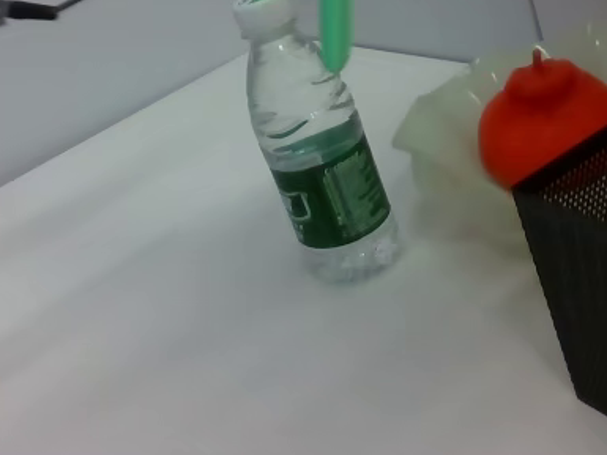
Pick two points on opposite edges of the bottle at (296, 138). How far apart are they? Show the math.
Real span ≈ 5.7 cm
Opposite edges: (262, 152), (356, 116)
Apparent span = √((356 - 262)² + (152 - 116)²) = 101 px
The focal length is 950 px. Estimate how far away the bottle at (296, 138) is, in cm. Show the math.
Distance from the camera = focal length × real span / apparent span = 950 × 5.7 / 101 = 53.6 cm
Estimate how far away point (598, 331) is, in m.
0.37
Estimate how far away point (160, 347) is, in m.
0.57
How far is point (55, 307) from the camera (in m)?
0.66
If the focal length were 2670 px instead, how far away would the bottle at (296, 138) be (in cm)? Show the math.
Distance from the camera = focal length × real span / apparent span = 2670 × 5.7 / 101 = 150.7 cm
